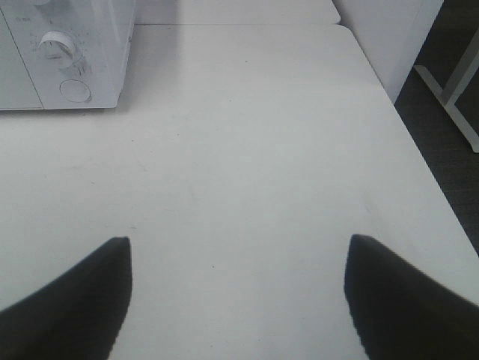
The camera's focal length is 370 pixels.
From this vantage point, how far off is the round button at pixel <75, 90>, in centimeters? 47.3 centimeters.
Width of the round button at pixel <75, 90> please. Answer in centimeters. 3.6 centimeters.
